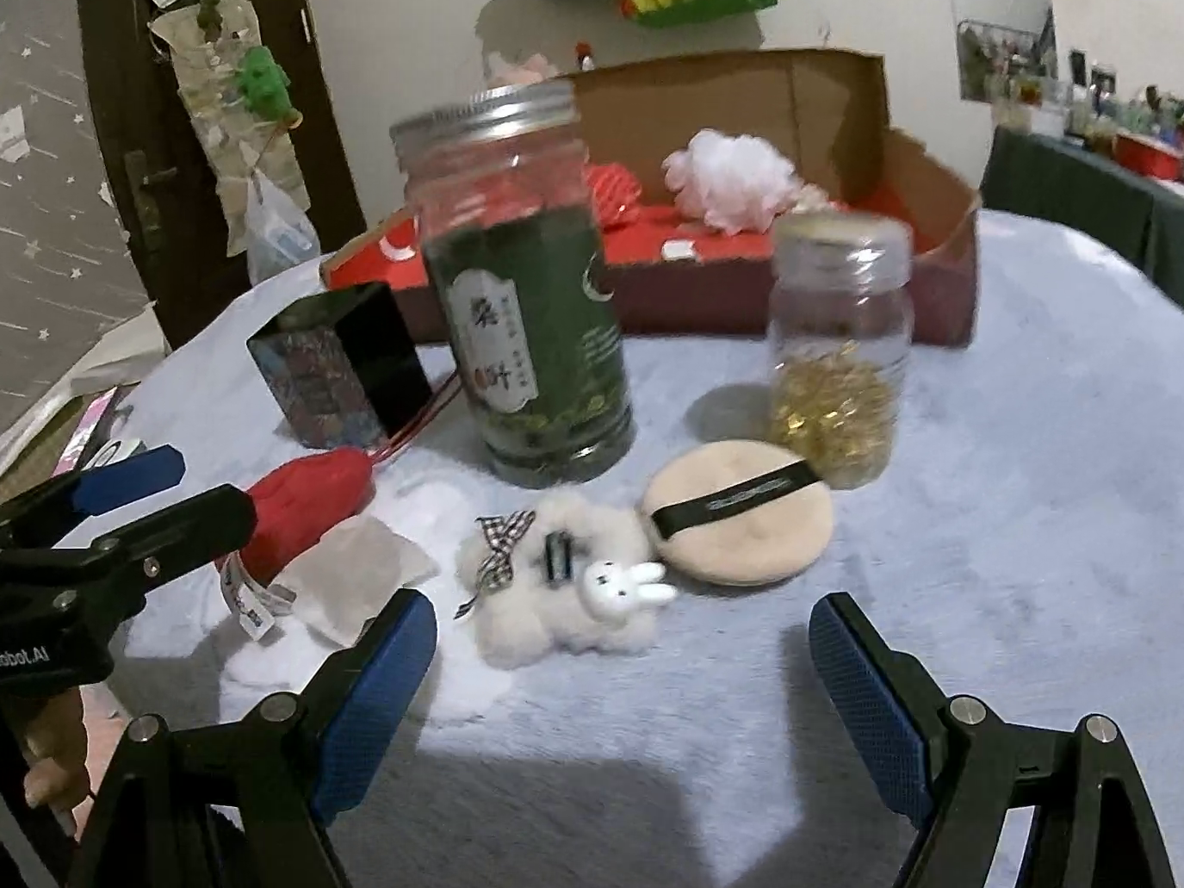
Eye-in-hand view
[request] If only a small saucer is free to put one down on, which would fit on it less easily, the tall green tea jar or the white fluffy bunny clip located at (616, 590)?
[reply] The tall green tea jar
[request] Is a small cleared corner of the counter enough for the tall green tea jar if it's enough for the white fluffy bunny clip?
[reply] No
[request] If the box located at (817, 104) slid sideways at a constant speed, which way, right or left, would get it out of the photo sooner?
[reply] Right
